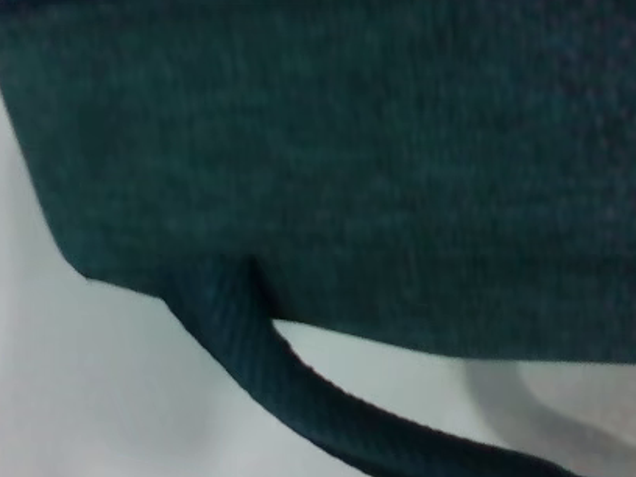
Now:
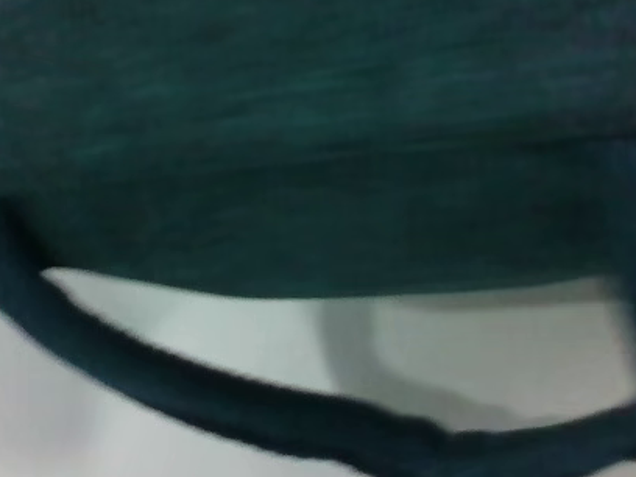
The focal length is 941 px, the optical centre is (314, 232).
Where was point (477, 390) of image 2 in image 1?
[630, 432]
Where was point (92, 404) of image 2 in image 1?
[216, 411]
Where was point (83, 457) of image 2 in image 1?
[205, 463]
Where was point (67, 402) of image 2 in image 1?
[190, 407]
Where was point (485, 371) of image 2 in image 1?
out of view
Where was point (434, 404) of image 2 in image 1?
[582, 442]
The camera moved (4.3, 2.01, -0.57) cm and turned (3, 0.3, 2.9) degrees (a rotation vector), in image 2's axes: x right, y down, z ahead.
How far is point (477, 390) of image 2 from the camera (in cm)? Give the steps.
In image 1: (630, 432)
Lens distortion: small
Without the rotation = (630, 432) rotated by (-3, -0.3, -2.9) degrees = (639, 467)
Parallax in x = 639 - 477 = 162 px
Pixels from centre = 639 - 314 = 325 px
Depth = (focal length · move right - pixels from centre · move ahead) / parallax = (941 · 4.3 - 325 · (-0.57)) / 162 = (4046.3 - (-185.25)) / 162 = 4231.55 / 162 = 26.1 cm
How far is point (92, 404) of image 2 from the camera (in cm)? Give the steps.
In image 1: (216, 411)
Lens distortion: small
Without the rotation = (216, 411) rotated by (-3, -0.3, -2.9) degrees = (220, 468)
Parallax in x = 220 - 92 = 128 px
Pixels from centre = 220 - 314 = -94 px
Depth = (focal length · move right - pixels from centre · move ahead) / parallax = (941 · 4.3 - (-94) · (-0.57)) / 128 = (4046.3 - 53.58) / 128 = 3992.72 / 128 = 31.2 cm
